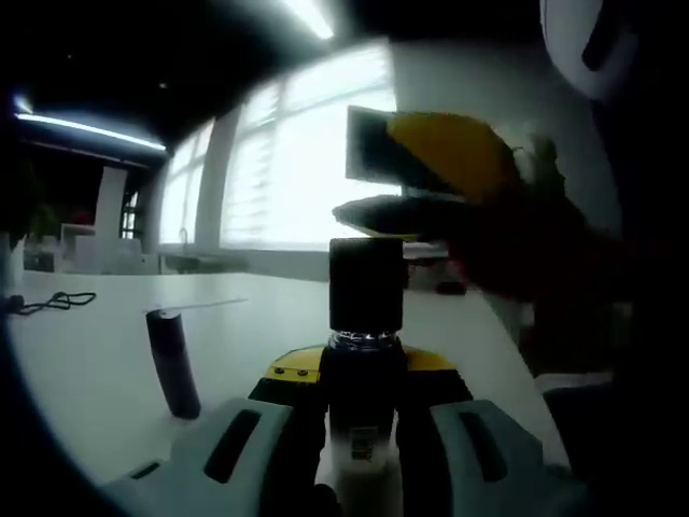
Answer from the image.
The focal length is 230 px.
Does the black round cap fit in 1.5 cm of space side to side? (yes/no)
No
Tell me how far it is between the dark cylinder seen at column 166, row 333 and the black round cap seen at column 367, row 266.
Approx. 13.5 cm
